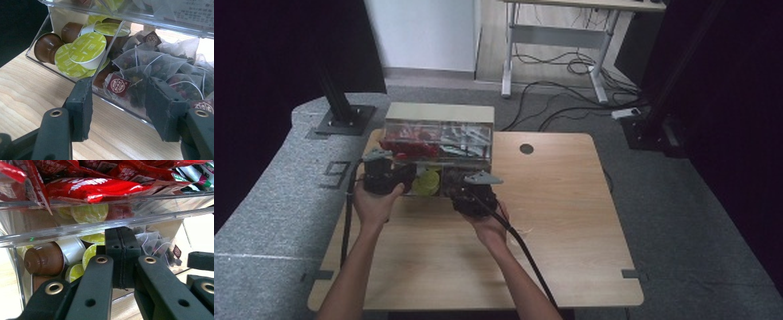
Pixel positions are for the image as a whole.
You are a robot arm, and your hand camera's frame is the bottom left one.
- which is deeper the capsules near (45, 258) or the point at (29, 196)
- the capsules near (45, 258)
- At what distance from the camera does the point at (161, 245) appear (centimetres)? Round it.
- 25 centimetres
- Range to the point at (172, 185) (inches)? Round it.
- 3 inches
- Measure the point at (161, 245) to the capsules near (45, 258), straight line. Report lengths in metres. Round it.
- 0.18 metres
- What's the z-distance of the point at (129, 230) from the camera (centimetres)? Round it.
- 11 centimetres
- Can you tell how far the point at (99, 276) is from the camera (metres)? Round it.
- 0.06 metres
